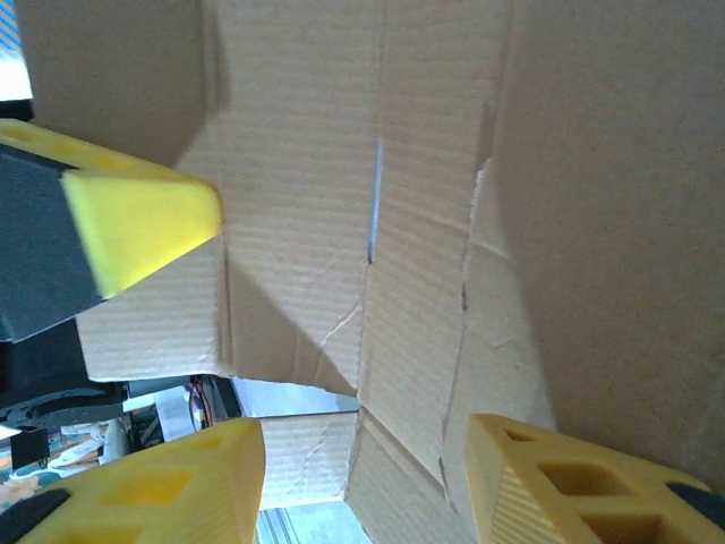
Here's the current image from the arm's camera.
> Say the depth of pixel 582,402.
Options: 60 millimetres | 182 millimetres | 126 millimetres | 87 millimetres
87 millimetres
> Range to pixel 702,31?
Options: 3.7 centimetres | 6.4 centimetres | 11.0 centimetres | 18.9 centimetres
6.4 centimetres
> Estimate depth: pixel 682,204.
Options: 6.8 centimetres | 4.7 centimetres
6.8 centimetres
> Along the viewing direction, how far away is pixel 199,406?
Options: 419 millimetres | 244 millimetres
419 millimetres
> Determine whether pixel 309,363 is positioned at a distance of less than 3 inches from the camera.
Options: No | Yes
No
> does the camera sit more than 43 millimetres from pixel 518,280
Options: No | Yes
Yes
